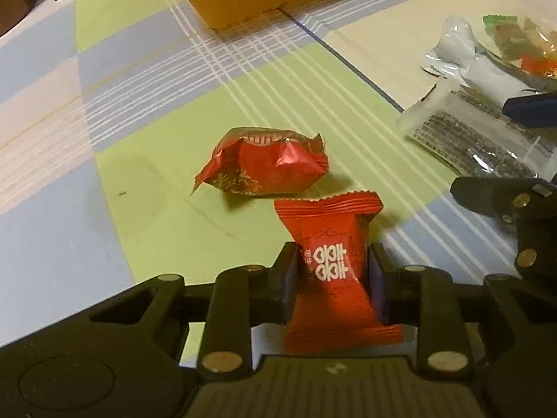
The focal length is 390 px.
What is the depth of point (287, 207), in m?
0.157
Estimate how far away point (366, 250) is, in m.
0.146
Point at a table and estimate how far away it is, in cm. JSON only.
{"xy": [36, 121], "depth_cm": 24.6}
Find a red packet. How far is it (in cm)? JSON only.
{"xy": [333, 265], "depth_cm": 13.7}
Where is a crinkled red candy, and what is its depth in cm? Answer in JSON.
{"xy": [263, 162], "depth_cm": 17.8}
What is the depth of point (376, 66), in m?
0.251
